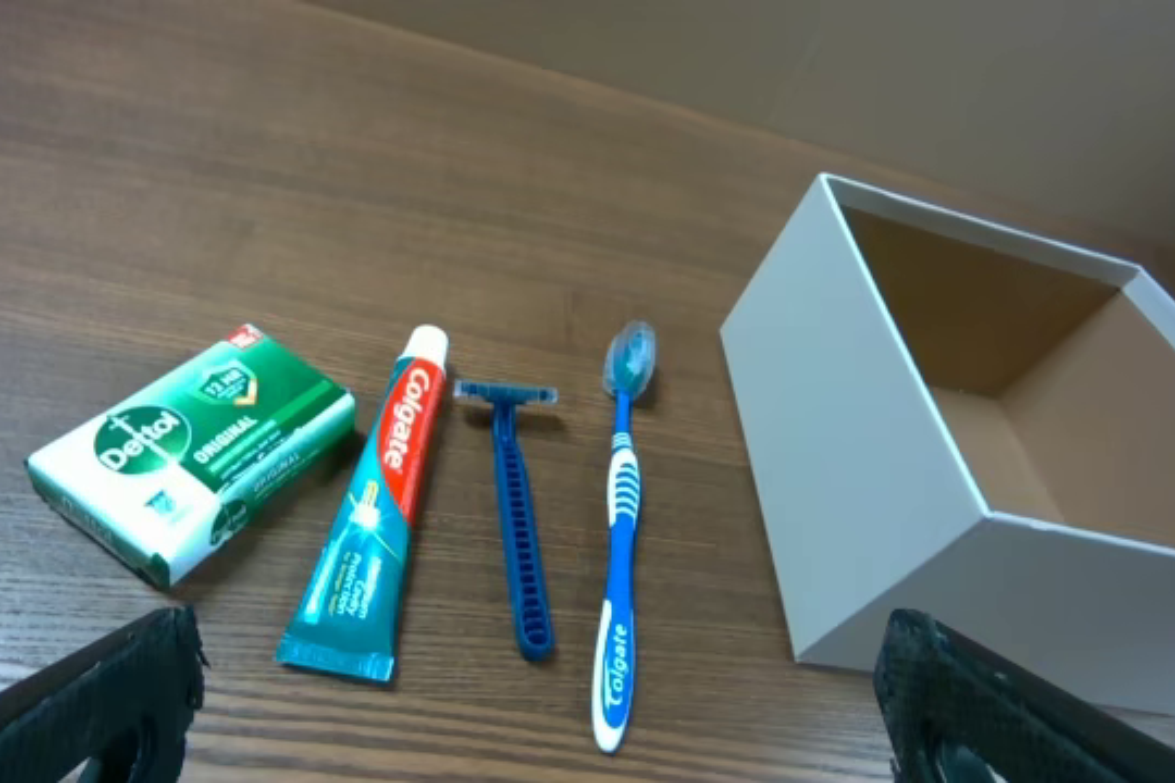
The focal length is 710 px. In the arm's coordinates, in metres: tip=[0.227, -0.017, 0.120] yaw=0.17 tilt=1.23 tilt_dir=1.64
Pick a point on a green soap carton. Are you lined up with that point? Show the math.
Green soap carton: pixel (162, 475)
Where the gripper would land if lowered vertically: below the picture
Gap right in the picture ~ -0.090 m
Gap up in the picture ~ 0.087 m
Picture right, in the arm's axes = (cos(yaw), sin(yaw)) = (cos(0.17), sin(0.17)) = (0.986, 0.169)
Picture up, in the arm's axes = (-sin(yaw), cos(yaw)) = (-0.169, 0.986)
Move = gap right * picture right + gap up * picture up = -0.090 * (0.986, 0.169) + 0.087 * (-0.169, 0.986) = (-0.103, 0.071) m
New position = tip + move = (0.227, -0.017) + (-0.103, 0.071) = (0.124, 0.054) m
Distance to move = sqrt((-0.103)**2 + 0.071**2) = 0.125 m
Lined up (within 0.02 m)? 0.125 >= 0.02, so no
